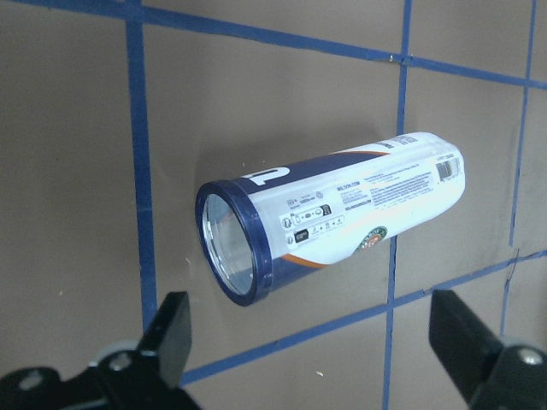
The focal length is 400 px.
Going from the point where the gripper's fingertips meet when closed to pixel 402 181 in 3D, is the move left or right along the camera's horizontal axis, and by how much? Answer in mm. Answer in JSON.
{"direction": "right", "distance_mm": 75}

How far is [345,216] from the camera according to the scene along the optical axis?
0.25m

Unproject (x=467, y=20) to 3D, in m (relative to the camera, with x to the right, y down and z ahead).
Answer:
(0.197, -0.192, 0.419)

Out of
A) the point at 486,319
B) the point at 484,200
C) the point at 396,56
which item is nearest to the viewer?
the point at 396,56

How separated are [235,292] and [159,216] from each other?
0.07 metres

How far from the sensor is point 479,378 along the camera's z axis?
0.350 feet

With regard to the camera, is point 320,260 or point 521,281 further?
point 521,281

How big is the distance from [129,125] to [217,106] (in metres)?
0.06

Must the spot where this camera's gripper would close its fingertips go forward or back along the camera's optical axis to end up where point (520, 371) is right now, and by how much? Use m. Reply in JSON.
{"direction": "back", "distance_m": 0.065}

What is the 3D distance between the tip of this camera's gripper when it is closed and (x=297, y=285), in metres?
0.18

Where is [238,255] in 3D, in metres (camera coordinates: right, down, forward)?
(-0.027, 0.033, 0.253)

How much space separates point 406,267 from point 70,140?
0.33 metres

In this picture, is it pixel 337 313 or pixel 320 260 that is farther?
pixel 337 313

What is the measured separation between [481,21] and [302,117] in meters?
0.27

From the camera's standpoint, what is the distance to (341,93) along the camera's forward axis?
0.33 m

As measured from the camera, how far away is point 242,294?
9.58 inches

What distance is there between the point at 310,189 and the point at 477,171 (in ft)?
1.01

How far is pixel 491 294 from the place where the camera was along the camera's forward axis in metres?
0.53

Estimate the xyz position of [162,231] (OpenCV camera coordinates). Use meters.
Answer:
(-0.077, 0.018, 0.261)

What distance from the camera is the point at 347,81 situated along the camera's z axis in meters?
0.33

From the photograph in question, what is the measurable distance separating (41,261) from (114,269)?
4.0 centimetres

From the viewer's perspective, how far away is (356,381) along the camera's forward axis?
0.39 metres

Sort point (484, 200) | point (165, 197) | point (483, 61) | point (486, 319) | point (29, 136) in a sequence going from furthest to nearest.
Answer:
point (486, 319) > point (484, 200) > point (483, 61) > point (165, 197) > point (29, 136)

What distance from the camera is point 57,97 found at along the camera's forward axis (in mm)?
218

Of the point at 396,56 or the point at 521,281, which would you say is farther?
the point at 521,281

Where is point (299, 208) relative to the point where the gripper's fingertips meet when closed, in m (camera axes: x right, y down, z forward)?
(0.000, -0.036, 0.075)

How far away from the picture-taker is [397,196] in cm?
27.8
